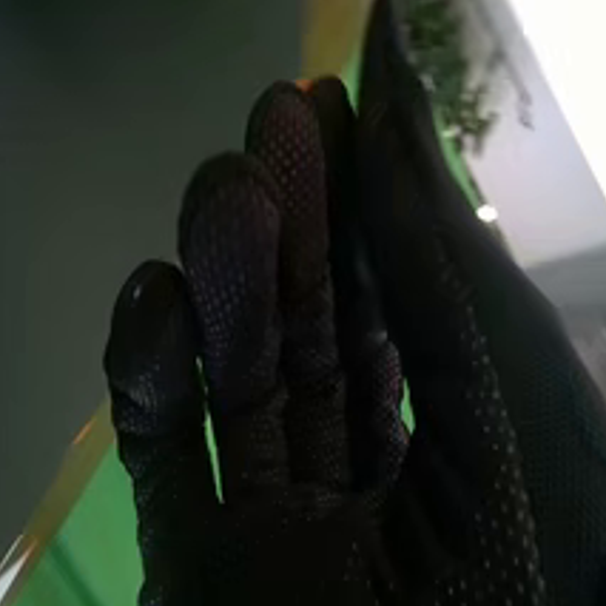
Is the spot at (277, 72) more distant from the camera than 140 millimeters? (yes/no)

Yes.

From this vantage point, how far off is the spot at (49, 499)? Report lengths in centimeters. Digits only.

34

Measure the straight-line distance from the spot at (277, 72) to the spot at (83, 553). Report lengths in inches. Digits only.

18

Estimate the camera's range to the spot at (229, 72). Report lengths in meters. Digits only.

0.23

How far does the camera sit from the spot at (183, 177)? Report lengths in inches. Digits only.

10

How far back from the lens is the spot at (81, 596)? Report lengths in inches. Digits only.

18

